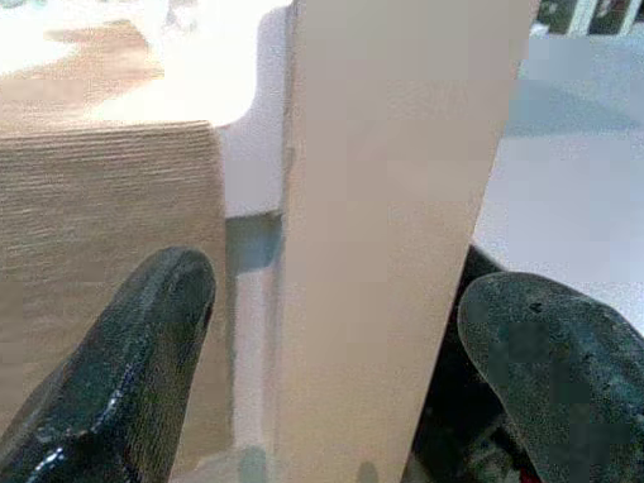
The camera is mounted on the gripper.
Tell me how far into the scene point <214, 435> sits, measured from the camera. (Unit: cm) Around 24.7 centimetres.
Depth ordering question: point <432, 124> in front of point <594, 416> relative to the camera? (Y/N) N.
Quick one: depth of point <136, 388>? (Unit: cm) Around 6.2 centimetres.
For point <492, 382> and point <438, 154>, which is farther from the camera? Point <438, 154>.
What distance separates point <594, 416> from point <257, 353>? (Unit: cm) Around 17.8 centimetres.
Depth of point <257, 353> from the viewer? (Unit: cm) Around 23.0 centimetres.
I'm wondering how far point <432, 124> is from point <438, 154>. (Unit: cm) Around 1.4 centimetres.
